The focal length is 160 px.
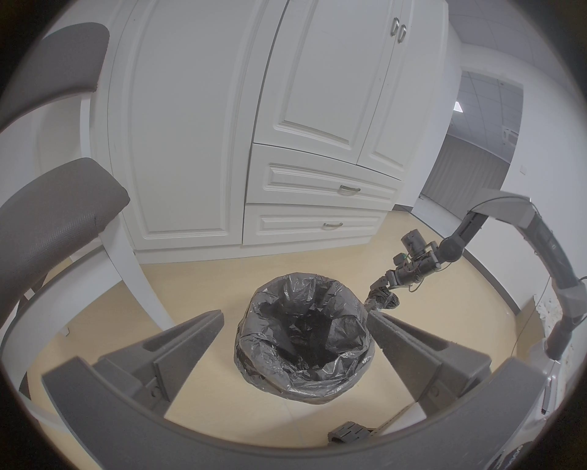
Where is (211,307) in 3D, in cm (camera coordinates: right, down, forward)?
(-25.9, 22.8, 44.7)

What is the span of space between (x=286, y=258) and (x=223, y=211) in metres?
0.351

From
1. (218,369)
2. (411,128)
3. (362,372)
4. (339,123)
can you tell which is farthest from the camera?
(411,128)

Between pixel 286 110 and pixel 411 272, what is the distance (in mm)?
550

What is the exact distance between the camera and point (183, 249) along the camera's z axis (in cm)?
50.8

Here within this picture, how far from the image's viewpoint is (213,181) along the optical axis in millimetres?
411

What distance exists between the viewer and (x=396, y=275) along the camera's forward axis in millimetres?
392

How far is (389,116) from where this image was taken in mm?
467

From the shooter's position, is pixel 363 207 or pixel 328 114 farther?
pixel 363 207

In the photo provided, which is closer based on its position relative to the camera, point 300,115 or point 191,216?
point 300,115

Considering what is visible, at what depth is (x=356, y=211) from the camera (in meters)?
0.724

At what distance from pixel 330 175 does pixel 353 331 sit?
0.483 m

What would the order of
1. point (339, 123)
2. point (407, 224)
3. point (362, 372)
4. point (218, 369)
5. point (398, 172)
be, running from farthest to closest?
point (407, 224)
point (398, 172)
point (339, 123)
point (218, 369)
point (362, 372)

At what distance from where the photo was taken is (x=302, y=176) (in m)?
0.499

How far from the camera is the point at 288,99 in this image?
0.344m

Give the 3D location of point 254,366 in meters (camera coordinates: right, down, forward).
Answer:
(-0.054, 0.186, 0.182)

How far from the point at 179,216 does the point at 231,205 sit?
172 millimetres

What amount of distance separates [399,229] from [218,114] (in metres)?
1.655

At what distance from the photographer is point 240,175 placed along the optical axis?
0.433m

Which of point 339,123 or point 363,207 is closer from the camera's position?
point 339,123

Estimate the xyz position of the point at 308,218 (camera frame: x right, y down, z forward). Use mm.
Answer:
(64, -68, 640)

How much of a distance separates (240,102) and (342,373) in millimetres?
583

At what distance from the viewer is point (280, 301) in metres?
0.301
